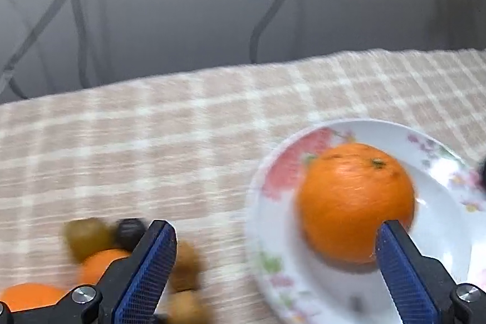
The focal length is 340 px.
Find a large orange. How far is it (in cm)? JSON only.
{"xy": [355, 189], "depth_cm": 17.6}
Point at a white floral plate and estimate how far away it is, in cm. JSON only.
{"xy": [339, 309], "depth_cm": 17.3}
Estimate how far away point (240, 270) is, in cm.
20.0
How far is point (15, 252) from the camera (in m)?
0.175
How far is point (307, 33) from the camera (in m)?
0.514
